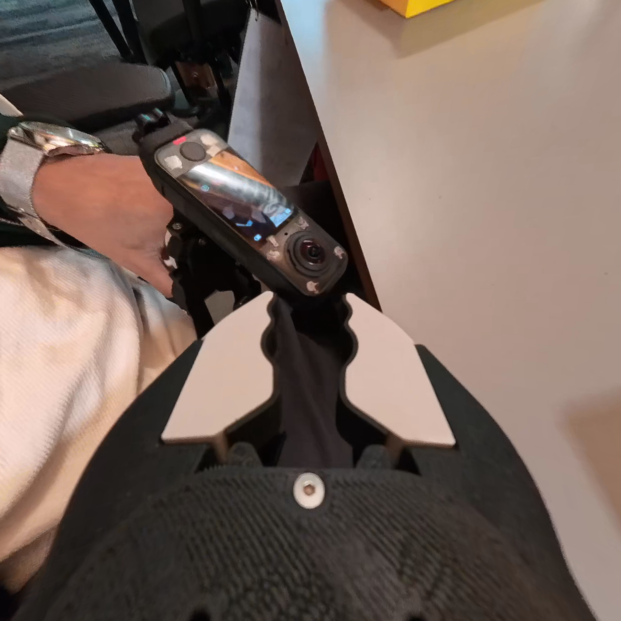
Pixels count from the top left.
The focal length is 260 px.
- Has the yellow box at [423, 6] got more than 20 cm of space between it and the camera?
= Yes
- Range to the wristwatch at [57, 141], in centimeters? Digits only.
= 15.9
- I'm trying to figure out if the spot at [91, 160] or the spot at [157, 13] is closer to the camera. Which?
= spot at [91, 160]
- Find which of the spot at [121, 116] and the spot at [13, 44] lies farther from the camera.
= spot at [13, 44]
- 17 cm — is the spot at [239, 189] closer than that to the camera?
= Yes
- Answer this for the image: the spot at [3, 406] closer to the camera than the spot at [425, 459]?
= No
